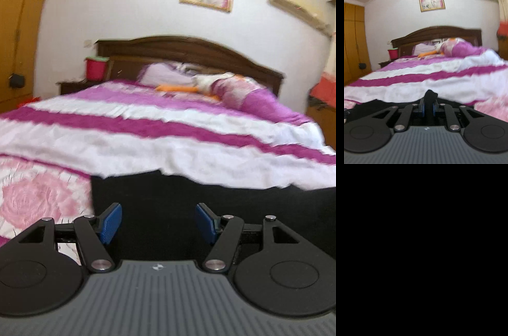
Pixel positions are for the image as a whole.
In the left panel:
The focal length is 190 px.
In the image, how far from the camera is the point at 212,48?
67.03 inches

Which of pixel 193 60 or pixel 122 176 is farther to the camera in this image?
pixel 193 60

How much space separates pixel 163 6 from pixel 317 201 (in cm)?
219.3

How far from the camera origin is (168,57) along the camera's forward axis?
1.764m

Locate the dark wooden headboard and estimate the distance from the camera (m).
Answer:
(185, 49), 1.721 m

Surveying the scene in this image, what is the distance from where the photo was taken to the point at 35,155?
295 millimetres

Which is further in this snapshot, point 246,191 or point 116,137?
point 116,137

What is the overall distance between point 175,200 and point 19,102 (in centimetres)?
244.1

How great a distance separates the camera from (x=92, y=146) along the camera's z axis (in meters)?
0.347

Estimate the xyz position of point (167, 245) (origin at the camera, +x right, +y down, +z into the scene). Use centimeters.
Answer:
(0.0, 7.6, 18.0)

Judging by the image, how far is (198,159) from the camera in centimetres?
35.7

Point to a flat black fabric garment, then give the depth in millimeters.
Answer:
(224, 204), 253 millimeters

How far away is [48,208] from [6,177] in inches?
4.41

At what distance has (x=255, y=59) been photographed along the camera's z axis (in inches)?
68.61

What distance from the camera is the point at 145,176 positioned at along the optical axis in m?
0.284

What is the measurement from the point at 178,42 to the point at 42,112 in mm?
1653

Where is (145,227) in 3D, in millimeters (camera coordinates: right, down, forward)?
(-23, 63, 197)

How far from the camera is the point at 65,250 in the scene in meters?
0.153

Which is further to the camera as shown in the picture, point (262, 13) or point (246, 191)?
point (262, 13)
